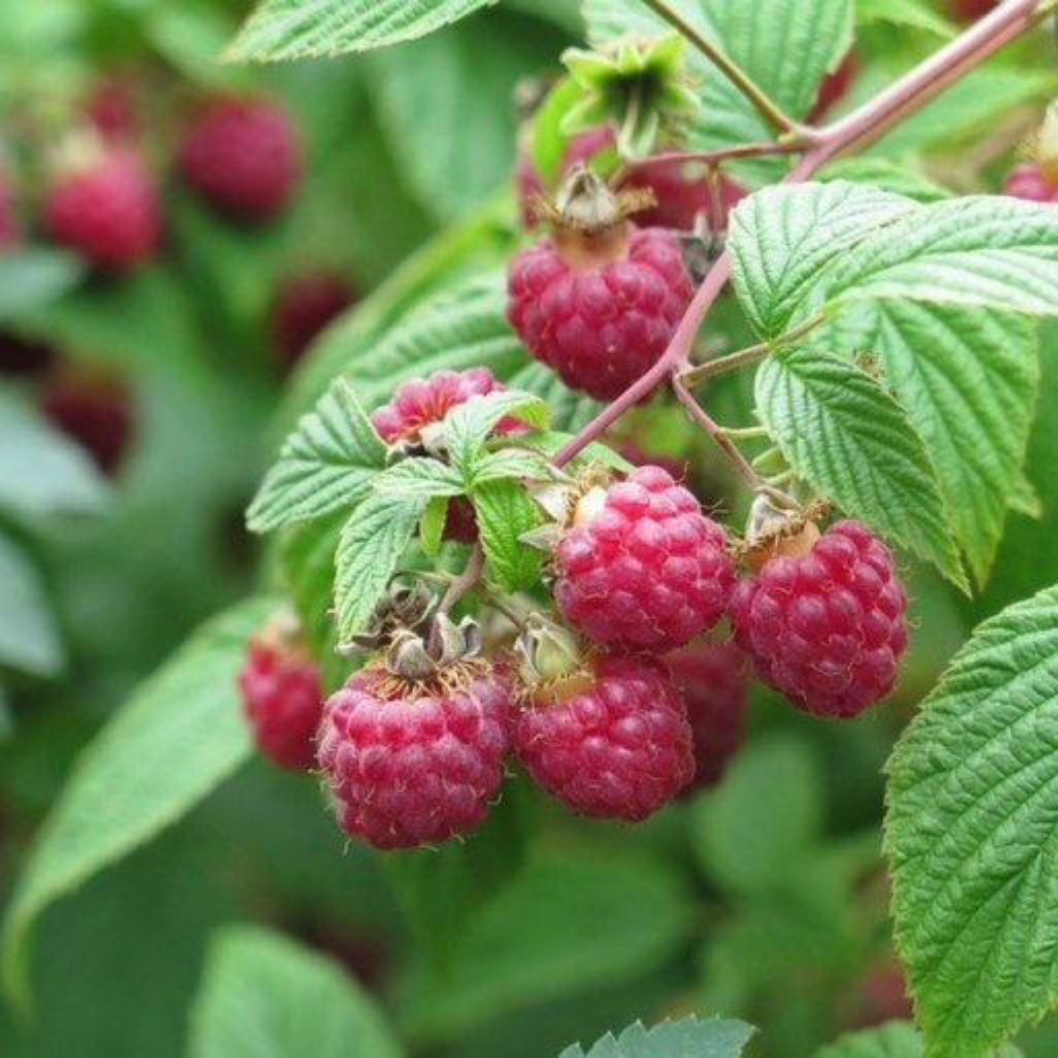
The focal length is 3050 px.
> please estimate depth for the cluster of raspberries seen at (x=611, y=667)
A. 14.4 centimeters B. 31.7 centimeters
B
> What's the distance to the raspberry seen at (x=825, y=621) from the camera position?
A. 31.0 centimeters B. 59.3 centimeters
A
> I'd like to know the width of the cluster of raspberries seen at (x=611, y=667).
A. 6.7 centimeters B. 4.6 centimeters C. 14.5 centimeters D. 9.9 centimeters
A
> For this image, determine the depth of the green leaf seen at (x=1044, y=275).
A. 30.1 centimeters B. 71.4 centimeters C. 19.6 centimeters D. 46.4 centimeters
A
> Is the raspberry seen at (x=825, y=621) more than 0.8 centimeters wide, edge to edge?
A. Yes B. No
A
